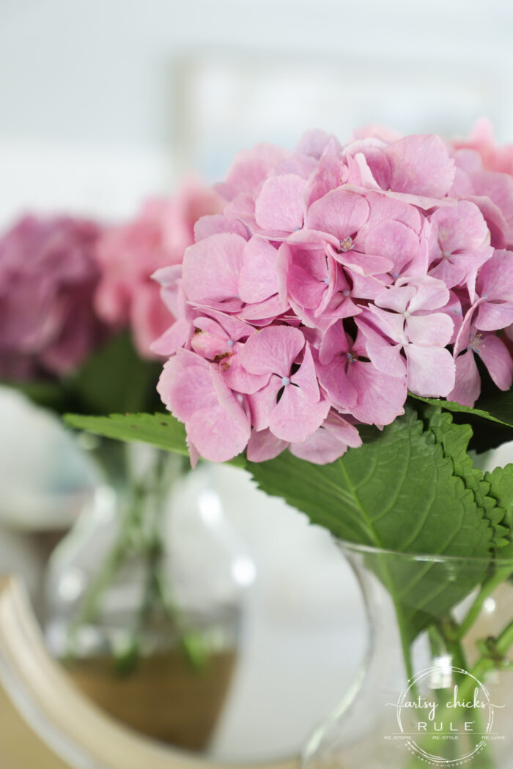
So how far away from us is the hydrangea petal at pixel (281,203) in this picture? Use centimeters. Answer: Approx. 37.3 cm
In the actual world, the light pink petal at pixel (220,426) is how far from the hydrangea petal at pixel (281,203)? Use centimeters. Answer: Approx. 7.3 cm
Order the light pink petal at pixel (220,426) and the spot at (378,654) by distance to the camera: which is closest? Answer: The light pink petal at pixel (220,426)
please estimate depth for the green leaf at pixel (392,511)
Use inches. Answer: Approx. 16.1 in
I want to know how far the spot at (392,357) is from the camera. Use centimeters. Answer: Approx. 36.4 cm
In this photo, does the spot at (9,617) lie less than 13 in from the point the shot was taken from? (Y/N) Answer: N
